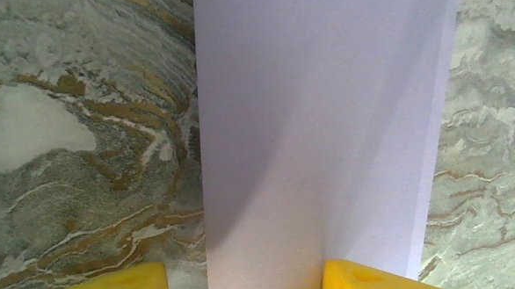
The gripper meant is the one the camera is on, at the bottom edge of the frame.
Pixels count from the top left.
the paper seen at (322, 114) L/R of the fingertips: Right
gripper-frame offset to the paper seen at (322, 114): Right 22 mm; up 39 mm; forward 22 mm
